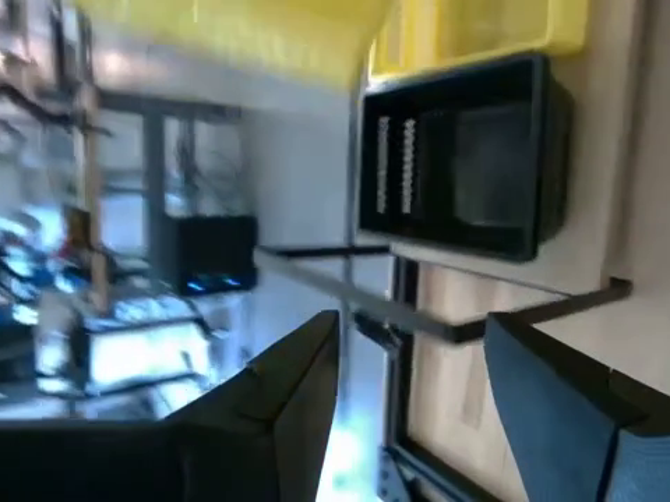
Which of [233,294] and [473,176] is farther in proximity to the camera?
[233,294]

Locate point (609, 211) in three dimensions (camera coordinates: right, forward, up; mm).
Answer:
(164, 255, 24)

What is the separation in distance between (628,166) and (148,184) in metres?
2.982

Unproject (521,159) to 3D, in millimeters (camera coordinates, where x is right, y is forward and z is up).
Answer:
(131, 306, 64)

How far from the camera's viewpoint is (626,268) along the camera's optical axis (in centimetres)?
28.8

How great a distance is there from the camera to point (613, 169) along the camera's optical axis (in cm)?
25.2

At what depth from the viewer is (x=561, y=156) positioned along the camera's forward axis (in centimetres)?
25.4

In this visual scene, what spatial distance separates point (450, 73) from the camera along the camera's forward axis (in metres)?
0.271

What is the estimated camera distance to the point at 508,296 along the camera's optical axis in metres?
0.369

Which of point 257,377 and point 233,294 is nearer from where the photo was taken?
point 257,377

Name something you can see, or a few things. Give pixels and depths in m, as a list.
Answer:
- black basket (468, 154): 0.343 m

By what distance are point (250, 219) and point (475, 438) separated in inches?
103.03

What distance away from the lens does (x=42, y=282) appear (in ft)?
9.029

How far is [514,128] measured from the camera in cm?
31.0

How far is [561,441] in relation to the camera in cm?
6.9

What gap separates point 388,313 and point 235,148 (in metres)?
3.097

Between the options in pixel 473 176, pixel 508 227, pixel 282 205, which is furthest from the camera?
pixel 282 205

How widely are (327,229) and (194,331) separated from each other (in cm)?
138.3
